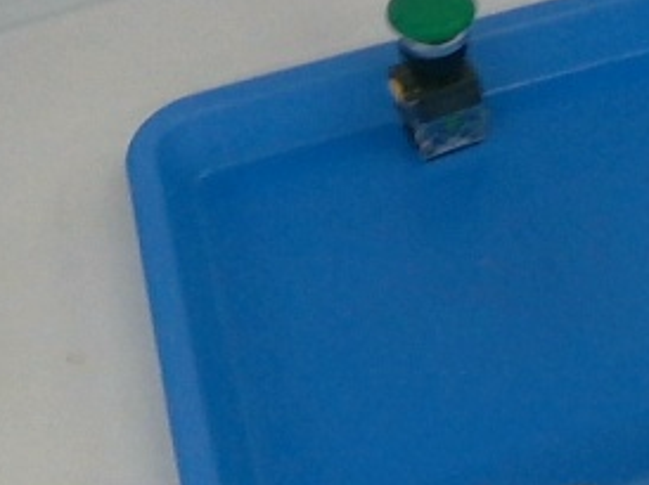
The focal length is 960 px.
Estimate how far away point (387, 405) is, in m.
0.375
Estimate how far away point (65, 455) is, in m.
0.376
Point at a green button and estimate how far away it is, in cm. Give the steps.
Position in the image: (432, 13)
Endpoints: (387, 11), (474, 11)
Size in the image = 474 - 387 = 87 px
Actual size ≈ 3.6 cm
Distance from the camera = focal length × actual size / size in the image = 960 × 3.6 / 87 = 39.7 cm
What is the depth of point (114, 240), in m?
0.438
